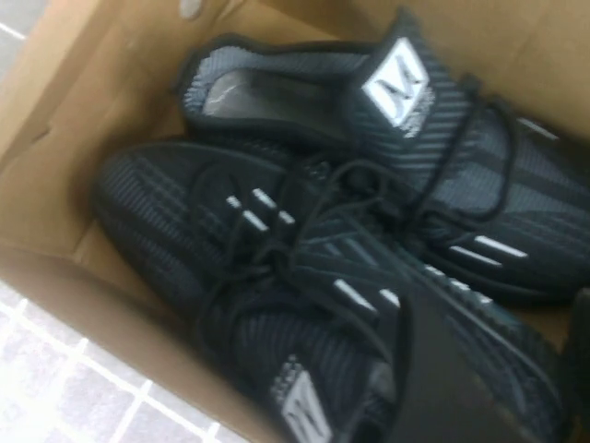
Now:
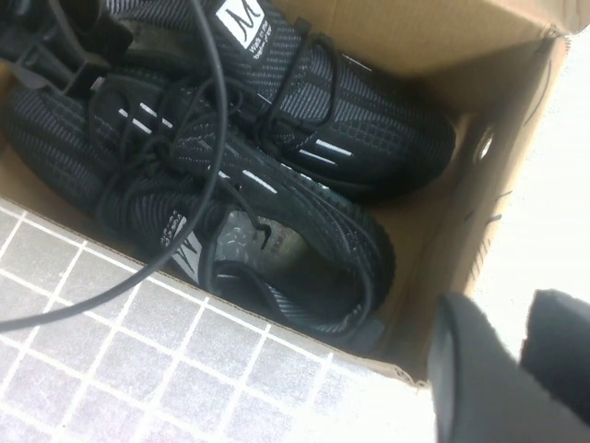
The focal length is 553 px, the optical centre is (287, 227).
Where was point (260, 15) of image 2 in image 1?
[422, 81]
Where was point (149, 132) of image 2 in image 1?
[264, 229]
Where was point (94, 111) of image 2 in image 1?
[198, 198]
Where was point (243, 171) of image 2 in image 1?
[382, 291]
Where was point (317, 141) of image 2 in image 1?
[479, 238]
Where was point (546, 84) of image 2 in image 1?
out of view
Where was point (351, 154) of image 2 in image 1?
[525, 255]
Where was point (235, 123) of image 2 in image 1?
[372, 212]
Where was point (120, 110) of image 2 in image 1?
[229, 198]
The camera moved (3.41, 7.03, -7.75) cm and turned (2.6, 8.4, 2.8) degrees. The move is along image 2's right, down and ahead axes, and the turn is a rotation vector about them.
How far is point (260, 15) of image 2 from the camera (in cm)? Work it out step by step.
Same point in image 1: (422, 81)
Lens distortion: small
Without the rotation = (422, 81) rotated by (-2.6, -8.4, -2.8) degrees = (331, 106)
Parallax in y = 106 - 15 = 91 px
Pixels from centre = 106 - 227 = -121 px
Depth = (focal length * move down - pixels from centre * move ahead) / parallax = (553 * 7.03 - (-121) * (-7.75)) / 91 = (3887.59 - 937.75) / 91 = 2949.84 / 91 = 32.4 cm
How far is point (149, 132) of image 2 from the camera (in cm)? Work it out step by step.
Same point in image 1: (264, 229)
Lens distortion: small
Without the rotation = (264, 229) rotated by (-2.6, -8.4, -2.8) degrees = (182, 258)
Parallax in y = 258 - 132 = 126 px
Pixels from centre = 258 - 227 = 31 px
Depth = (focal length * move down - pixels from centre * move ahead) / parallax = (553 * 7.03 - 31 * (-7.75)) / 126 = (3887.59 - (-240.25)) / 126 = 4127.84 / 126 = 32.8 cm
